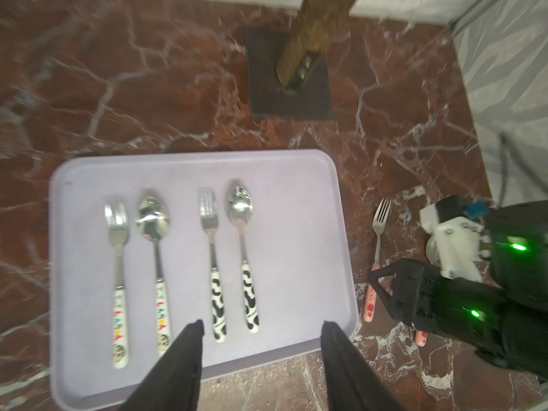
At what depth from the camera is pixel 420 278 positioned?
25.6 cm

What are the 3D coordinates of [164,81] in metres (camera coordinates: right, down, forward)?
(-0.160, -0.168, 0.325)

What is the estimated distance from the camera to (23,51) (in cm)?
27.7

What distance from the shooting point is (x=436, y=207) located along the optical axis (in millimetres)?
298

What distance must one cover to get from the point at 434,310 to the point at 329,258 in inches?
5.34

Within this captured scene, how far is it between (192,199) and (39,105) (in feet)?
0.72

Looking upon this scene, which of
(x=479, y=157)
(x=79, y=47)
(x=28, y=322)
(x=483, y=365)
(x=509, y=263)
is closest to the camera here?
(x=509, y=263)

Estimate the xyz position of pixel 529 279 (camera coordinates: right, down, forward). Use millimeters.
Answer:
(184, 50, 177)

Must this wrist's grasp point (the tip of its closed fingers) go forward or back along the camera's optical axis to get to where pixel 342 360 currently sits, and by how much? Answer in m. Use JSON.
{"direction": "back", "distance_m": 0.022}

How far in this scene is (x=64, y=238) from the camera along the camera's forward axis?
26.1 cm

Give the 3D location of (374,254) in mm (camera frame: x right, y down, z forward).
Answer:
(161, 75, 382)

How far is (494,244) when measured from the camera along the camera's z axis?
0.19m

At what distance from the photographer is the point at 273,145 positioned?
1.179 feet

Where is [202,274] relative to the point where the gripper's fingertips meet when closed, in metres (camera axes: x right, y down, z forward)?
(-0.090, 0.035, 0.204)

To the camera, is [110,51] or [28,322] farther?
[110,51]

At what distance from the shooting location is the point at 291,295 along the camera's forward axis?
1.080ft

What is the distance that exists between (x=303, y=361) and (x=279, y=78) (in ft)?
1.31

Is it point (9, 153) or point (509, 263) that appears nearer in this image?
point (509, 263)

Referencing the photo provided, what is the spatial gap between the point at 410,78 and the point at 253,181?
0.38m

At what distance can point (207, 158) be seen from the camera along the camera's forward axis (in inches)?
12.57

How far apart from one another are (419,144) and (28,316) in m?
0.62

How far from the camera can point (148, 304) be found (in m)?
0.28

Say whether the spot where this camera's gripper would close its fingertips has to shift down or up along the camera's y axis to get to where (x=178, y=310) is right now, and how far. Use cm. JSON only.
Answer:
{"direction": "down", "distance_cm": 7.4}

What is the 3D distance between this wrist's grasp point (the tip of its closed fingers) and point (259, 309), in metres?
0.23

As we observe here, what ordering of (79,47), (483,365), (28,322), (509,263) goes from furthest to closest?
1. (483,365)
2. (79,47)
3. (28,322)
4. (509,263)

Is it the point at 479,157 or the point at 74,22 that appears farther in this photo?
the point at 479,157

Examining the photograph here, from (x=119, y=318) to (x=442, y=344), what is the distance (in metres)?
0.48
